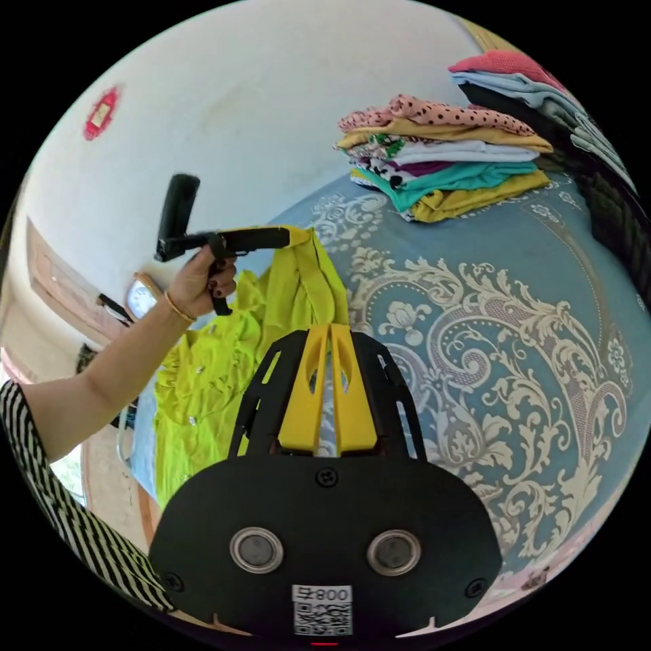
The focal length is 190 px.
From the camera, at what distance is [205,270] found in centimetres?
18.3

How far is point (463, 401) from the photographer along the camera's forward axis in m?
0.128

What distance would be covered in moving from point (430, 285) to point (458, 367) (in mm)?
97

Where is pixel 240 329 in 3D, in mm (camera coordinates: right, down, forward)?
(-152, -3, 319)

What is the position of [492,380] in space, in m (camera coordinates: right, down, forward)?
(0.140, 0.041, 0.120)

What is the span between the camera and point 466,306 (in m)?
0.159

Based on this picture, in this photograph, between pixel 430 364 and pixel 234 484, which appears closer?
pixel 234 484

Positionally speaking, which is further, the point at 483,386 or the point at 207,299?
the point at 207,299

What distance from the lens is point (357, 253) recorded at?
28.2 centimetres

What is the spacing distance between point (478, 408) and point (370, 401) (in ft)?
0.397

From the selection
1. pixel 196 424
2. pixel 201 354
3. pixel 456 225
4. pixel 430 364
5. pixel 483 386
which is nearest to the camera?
pixel 483 386

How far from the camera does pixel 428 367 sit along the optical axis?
0.515 ft

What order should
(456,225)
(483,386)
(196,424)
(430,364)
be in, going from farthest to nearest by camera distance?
(196,424)
(456,225)
(430,364)
(483,386)

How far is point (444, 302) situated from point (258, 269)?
1.412ft

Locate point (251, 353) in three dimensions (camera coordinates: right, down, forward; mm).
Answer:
(-117, 35, 285)

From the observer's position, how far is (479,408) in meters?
0.118

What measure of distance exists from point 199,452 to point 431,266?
0.471m

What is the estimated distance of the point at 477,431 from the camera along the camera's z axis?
0.110 metres

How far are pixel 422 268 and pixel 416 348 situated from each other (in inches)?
4.10

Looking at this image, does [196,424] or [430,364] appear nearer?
[430,364]

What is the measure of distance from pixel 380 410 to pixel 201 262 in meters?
0.218

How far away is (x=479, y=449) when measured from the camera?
10.2 cm

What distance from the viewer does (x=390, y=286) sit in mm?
219
